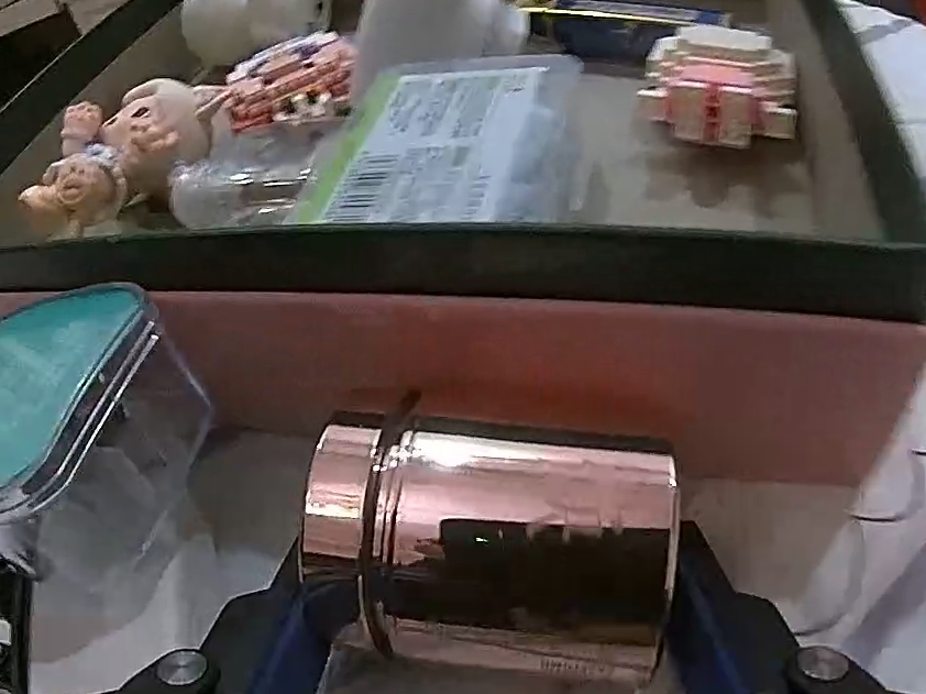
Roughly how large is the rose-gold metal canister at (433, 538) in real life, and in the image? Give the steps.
Physical span ≈ 5.1 cm
Edges: (303, 522), (674, 568)
Apparent span = √((674 - 303)² + (568 - 522)²) = 374 px
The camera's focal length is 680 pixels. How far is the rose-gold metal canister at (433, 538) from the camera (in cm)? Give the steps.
Distance from the camera = focal length × physical span / apparent span = 680 × 5.1 / 374 = 9.3 cm
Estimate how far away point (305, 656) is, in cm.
8.7
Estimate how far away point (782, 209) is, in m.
0.162
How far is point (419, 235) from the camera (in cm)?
9.4
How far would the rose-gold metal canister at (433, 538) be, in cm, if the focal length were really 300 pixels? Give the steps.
Distance from the camera = focal length × physical span / apparent span = 300 × 5.1 / 374 = 4.1 cm
